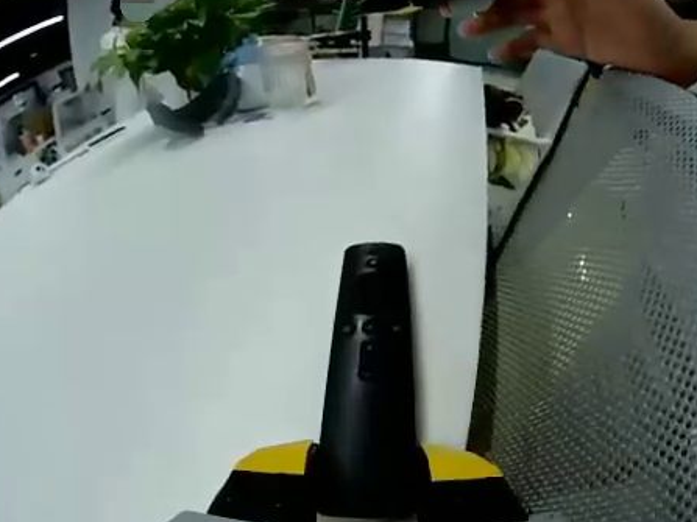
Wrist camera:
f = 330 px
the black remote control located at (370, 370) z-depth (inches): 4.9
the potted plant located at (191, 42) depth (inches): 17.7
point (401, 251) or point (136, 80) in front: point (401, 251)
